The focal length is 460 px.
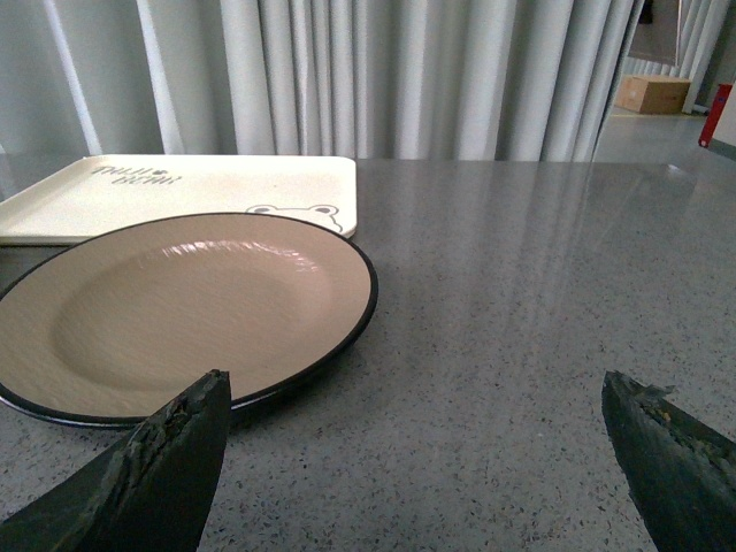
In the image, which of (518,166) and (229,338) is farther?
(518,166)

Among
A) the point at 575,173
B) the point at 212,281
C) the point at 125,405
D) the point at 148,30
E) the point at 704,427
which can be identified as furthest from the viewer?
the point at 575,173

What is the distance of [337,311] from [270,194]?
314mm

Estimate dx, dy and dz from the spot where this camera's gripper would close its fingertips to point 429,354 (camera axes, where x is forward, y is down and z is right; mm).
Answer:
(209, 27, 33)

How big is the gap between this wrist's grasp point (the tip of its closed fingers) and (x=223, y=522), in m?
0.15

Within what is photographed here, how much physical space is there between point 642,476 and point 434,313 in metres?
0.27

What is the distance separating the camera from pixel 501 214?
0.53 metres

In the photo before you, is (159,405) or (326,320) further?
(326,320)

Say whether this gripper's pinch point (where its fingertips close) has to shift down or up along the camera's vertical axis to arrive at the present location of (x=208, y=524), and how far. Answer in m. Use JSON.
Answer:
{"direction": "down", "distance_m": 0.086}

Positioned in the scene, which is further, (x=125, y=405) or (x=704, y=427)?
(x=125, y=405)

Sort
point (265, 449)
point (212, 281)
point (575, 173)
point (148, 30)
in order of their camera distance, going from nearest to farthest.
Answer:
point (265, 449) < point (212, 281) < point (148, 30) < point (575, 173)

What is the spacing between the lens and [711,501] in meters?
0.07

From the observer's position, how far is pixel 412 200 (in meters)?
0.57

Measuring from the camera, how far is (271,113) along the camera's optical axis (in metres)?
0.68

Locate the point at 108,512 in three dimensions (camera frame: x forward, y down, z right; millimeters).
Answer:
(63, 32, -36)

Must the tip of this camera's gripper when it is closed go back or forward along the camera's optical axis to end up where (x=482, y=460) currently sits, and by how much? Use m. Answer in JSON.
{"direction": "forward", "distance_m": 0.134}

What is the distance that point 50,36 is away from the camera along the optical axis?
0.65m

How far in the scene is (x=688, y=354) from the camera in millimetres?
314

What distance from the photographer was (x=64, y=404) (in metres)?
0.20

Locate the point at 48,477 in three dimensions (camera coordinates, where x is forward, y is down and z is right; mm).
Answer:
(221, 96, -156)

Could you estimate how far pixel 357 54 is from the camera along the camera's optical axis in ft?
2.09

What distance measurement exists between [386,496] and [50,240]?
1.345 ft

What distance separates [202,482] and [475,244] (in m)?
0.41

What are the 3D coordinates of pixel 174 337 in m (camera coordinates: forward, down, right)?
(0.295, 0.036, -0.126)

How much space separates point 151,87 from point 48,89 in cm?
17.6

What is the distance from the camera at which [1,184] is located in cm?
61.3

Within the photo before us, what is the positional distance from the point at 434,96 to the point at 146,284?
530 mm
